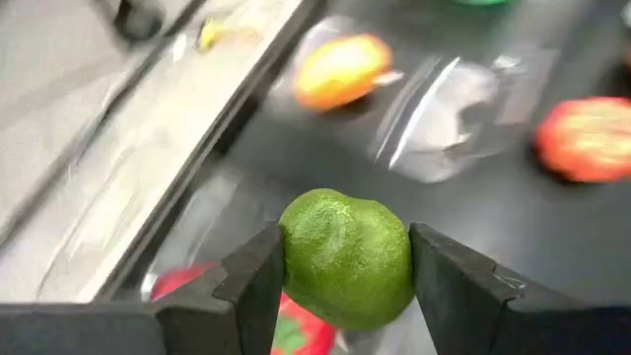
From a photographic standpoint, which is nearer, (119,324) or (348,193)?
(119,324)

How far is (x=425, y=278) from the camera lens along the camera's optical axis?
0.09m

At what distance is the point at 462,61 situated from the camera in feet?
1.21

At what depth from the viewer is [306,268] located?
0.317 ft

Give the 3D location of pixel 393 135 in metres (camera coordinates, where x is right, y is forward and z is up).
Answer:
(0.084, 0.353, 0.050)

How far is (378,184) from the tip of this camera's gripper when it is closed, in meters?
0.24

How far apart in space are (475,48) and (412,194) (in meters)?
0.19

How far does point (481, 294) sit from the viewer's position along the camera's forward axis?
2.50 inches

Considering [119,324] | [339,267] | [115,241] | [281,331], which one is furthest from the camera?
[115,241]

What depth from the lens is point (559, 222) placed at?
0.31 m

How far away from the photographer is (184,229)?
0.35m

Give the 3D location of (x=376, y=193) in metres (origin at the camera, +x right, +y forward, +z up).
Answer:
(0.061, 0.338, -0.014)

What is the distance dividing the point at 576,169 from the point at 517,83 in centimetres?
11.8

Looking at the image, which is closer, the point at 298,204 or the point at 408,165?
the point at 298,204

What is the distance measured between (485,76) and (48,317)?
41.3 centimetres

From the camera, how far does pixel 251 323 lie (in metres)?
0.07

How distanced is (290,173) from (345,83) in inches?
4.44

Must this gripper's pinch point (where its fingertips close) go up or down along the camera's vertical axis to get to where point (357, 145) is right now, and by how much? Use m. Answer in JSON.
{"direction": "up", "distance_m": 0.058}

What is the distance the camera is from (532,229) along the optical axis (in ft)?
1.01

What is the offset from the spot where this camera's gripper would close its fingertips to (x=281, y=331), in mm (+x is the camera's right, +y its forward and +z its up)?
(-39, 139, -99)

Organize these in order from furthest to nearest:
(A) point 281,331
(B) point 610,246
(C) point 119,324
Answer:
(B) point 610,246 > (A) point 281,331 > (C) point 119,324

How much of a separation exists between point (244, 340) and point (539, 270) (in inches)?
12.90

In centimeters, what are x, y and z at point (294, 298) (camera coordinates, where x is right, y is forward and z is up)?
(-0.8, 10.2, -3.8)

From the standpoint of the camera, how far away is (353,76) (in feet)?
1.05

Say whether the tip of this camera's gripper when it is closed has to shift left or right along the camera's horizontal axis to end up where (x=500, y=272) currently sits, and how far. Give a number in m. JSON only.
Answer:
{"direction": "right", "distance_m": 0.030}

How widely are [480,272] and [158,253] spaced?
35.7 centimetres

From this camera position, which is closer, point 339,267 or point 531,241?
point 339,267
